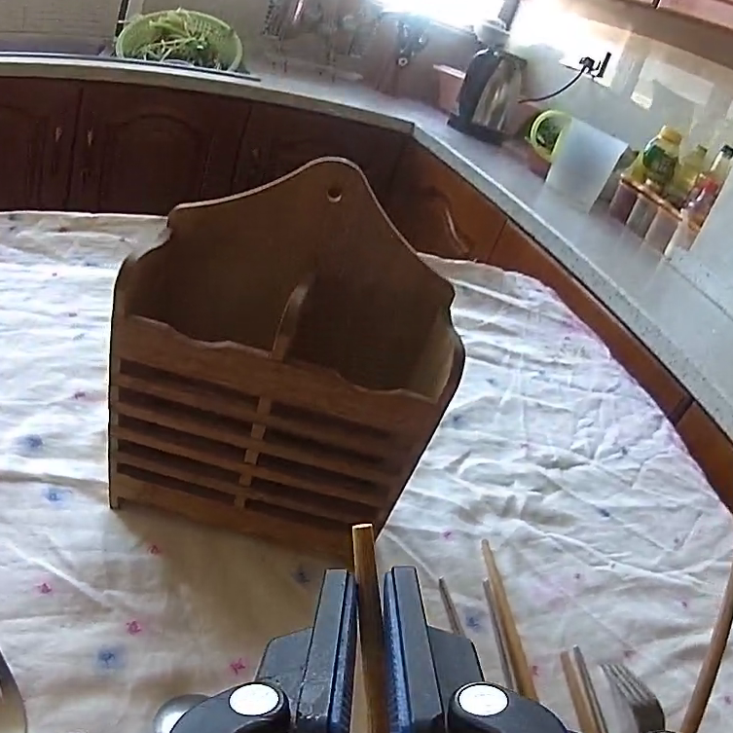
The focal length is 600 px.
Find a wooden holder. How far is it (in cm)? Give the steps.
Position in the image: (285, 349)
Opposite edges: (113, 306), (455, 386)
Size in pixels = √((455 − 113)² + (386 − 306)²) = 351 px
Actual size ≈ 14.4 cm
Depth = focal length × actual size ÷ size in pixels = 600 × 14.4 ÷ 351 = 24.6 cm
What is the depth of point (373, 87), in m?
1.468
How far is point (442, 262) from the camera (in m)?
0.636
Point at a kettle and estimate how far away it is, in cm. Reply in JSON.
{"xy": [491, 86], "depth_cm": 123.3}
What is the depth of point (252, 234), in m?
0.268
